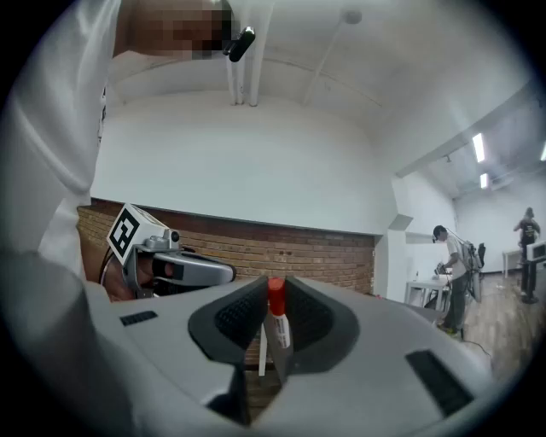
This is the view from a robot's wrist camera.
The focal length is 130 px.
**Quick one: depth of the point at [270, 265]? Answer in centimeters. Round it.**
Around 105 cm.

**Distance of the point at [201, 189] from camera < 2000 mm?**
Yes.

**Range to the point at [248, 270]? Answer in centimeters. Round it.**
Around 100 cm.

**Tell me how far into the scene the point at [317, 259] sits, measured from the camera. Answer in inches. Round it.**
Around 45 in.

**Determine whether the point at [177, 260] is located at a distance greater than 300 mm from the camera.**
No.

